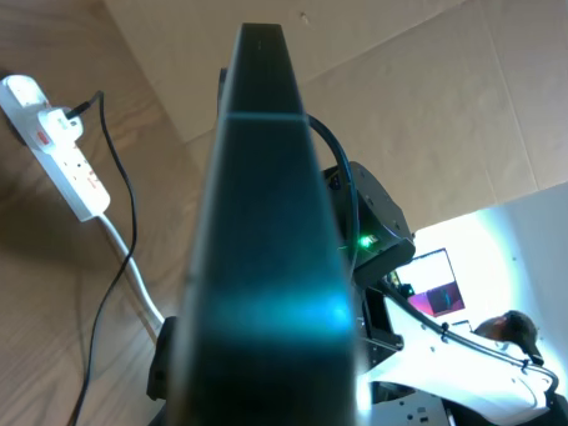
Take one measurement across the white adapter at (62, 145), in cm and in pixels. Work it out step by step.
Actual size ≈ 20.3 cm
Opposite edges: (14, 75), (106, 207)
Size in pixels = √((106 - 14)² + (207 - 75)²) = 161 px
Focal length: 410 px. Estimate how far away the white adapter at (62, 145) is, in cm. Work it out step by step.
Depth = focal length · actual size / size in pixels = 410 · 20.3 / 161 = 51.7 cm
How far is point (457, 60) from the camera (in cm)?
75.6
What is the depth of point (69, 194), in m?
0.545
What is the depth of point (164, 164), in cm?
83.4
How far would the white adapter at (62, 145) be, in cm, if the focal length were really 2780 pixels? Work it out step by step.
Depth = focal length · actual size / size in pixels = 2780 · 20.3 / 161 = 350.5 cm
